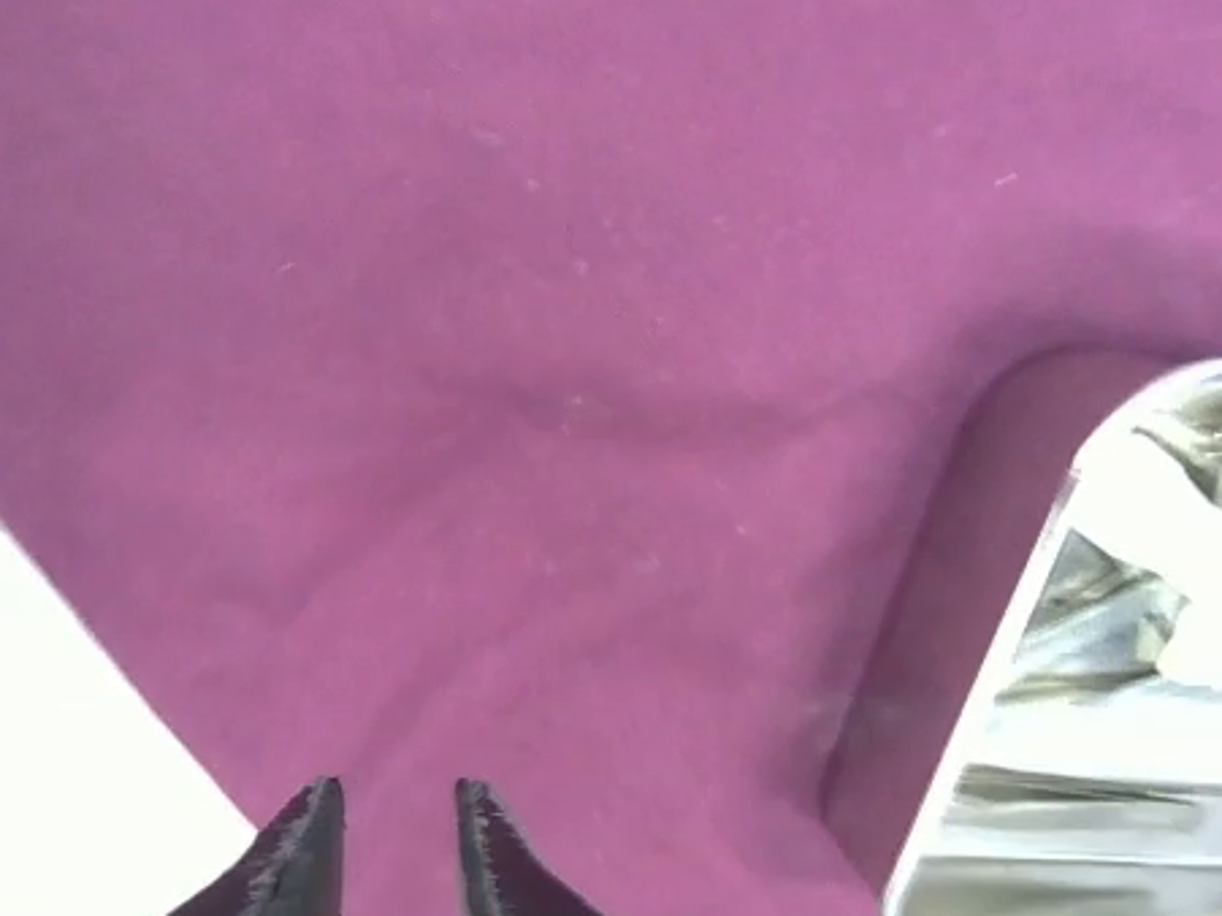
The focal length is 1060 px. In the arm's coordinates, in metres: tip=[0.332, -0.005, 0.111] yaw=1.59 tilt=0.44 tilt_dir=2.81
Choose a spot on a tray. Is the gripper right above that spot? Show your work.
Tray: pixel (984, 895)
Going straight down, the gripper lands at: (348, 555)
Offset right in the picture ≈ 0.176 m
Offset up in the picture ≈ -0.109 m
Picture right, in the arm's axes = (cos(yaw), sin(yaw)) = (cos(1.59), sin(1.59)) = (-0.019, 1.000)
Picture up, in the arm's axes = (-sin(yaw), cos(yaw)) = (-1.000, -0.019)
Move = offset right * picture right + offset up * picture up = 0.176 * (-0.019, 1.000) + (-0.109) * (-1.000, -0.019) = (0.106, 0.178) m
Target = tip + move = (0.332, -0.005) + (0.106, 0.178) = (0.438, 0.173) m
Length of the move = sqrt(0.106^2 + 0.178^2) = 0.207 m
Lined up (within 0.02 m)? 0.207 >= 0.02, so no
